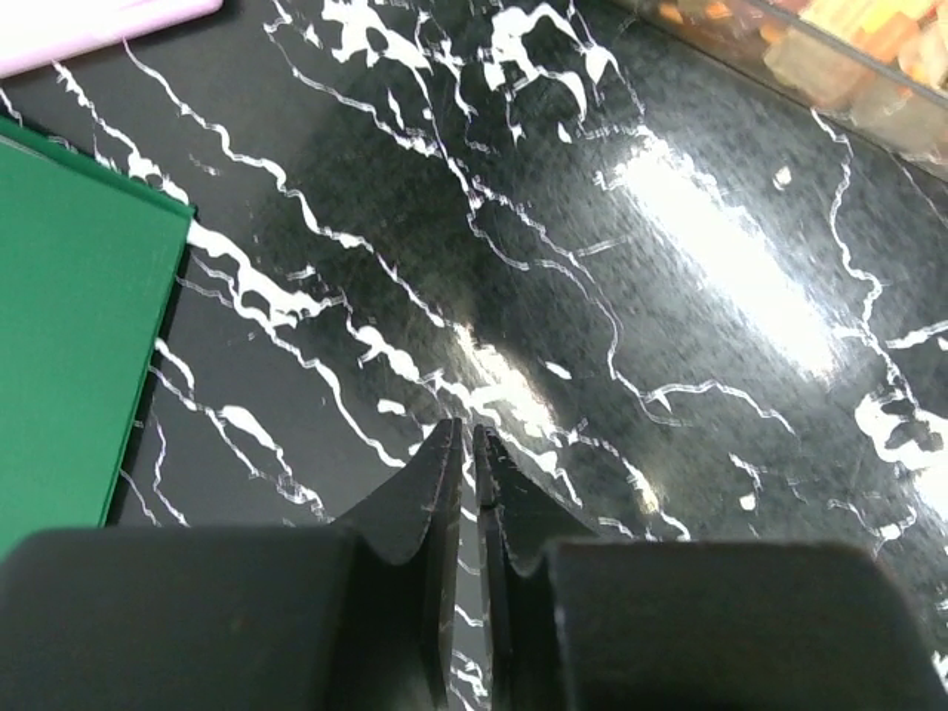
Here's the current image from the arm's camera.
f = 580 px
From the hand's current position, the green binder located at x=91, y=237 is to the left.
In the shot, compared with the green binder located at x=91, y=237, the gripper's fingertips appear lower.
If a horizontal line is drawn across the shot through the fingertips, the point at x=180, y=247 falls above it.
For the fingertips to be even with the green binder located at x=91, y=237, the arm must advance 9.7 centimetres.
